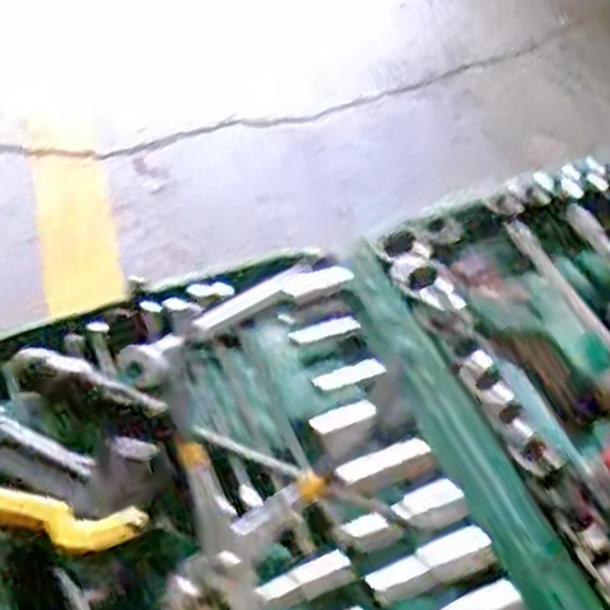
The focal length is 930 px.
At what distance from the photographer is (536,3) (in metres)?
2.28

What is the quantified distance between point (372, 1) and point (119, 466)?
163.8 centimetres

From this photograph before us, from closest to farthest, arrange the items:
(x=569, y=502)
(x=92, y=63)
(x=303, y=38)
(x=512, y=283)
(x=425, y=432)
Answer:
(x=569, y=502) < (x=425, y=432) < (x=512, y=283) < (x=92, y=63) < (x=303, y=38)

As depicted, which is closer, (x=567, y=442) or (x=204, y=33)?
(x=567, y=442)

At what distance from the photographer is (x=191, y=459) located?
60.2cm

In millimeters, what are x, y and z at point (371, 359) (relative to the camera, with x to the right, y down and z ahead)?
(48, 39, 667)

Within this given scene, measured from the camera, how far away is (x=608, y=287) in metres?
0.69

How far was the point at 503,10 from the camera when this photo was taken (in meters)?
2.24

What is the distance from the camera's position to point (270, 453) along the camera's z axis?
62.0cm

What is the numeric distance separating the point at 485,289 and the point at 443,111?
1.45m

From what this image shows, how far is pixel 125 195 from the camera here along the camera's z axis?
190.1 cm

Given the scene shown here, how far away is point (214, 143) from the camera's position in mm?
1949

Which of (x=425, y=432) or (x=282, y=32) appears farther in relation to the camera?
(x=282, y=32)

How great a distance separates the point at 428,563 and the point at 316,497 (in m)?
0.08

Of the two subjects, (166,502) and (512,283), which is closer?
(166,502)

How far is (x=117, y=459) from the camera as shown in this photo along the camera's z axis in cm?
59.5

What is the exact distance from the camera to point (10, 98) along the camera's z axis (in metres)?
1.79

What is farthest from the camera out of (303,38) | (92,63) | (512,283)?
(303,38)

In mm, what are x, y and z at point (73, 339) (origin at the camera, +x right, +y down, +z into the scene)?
(-172, 25, 688)

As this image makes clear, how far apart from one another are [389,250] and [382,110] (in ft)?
4.50

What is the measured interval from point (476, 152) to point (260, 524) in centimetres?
159.2

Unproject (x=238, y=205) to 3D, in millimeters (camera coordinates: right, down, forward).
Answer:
(-140, -210, 1961)

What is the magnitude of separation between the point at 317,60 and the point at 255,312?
144.5 centimetres
